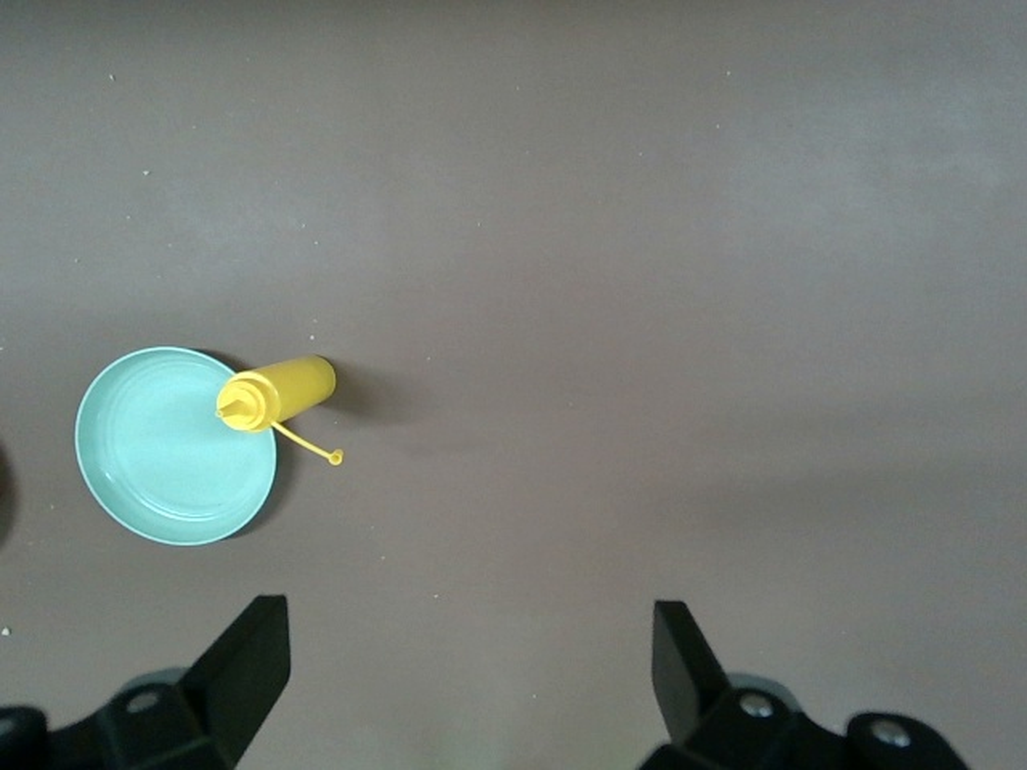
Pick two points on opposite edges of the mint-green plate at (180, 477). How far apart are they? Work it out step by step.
True span ≈ 19.8 cm
Opposite edges: (116, 362), (228, 534)
Apparent span = sqrt((228 - 116)^2 + (534 - 362)^2) = 205 px
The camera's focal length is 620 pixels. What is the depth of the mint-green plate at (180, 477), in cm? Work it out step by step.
Distance = focal length * true span / apparent span = 620 * 19.8 / 205 = 59.9 cm
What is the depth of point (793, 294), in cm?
58.2
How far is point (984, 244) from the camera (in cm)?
56.9
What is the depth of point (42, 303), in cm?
60.8
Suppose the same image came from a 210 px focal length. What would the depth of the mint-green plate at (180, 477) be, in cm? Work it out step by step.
Distance = focal length * true span / apparent span = 210 * 19.8 / 205 = 20.3 cm
